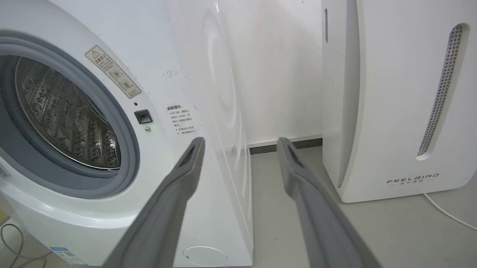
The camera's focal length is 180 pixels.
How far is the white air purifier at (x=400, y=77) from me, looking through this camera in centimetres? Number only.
36.2

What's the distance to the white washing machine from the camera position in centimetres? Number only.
27.7

